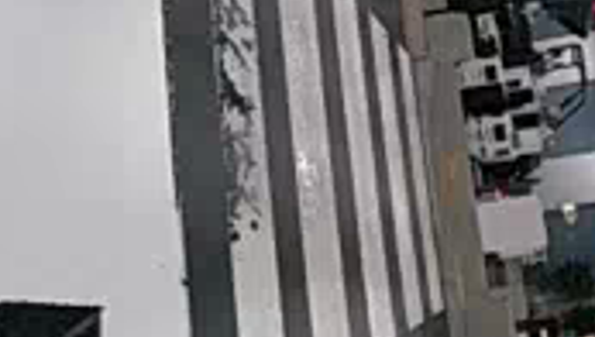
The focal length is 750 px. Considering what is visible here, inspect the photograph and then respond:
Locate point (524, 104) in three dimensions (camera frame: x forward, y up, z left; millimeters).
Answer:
(9756, 855, -3052)

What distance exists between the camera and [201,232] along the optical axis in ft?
8.07

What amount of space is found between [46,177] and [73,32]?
0.13 meters

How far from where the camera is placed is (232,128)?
9.151 feet

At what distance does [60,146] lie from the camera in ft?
1.92

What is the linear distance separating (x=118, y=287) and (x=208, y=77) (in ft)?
6.81

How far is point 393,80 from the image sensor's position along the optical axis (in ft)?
19.11

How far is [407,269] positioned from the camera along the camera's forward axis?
5.26 m

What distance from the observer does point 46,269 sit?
0.55m

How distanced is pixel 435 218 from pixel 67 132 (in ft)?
20.67

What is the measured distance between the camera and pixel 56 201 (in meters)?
0.57

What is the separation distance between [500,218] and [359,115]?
4.70 meters

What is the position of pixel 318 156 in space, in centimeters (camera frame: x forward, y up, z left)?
(367.6, 6.4, -10.9)

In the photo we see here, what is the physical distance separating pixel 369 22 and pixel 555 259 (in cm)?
1093.9

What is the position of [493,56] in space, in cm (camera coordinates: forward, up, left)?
(931.2, 143.4, -251.7)

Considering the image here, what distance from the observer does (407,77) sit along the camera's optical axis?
6441mm

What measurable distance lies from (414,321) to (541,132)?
5.64m

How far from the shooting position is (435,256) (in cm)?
640.2
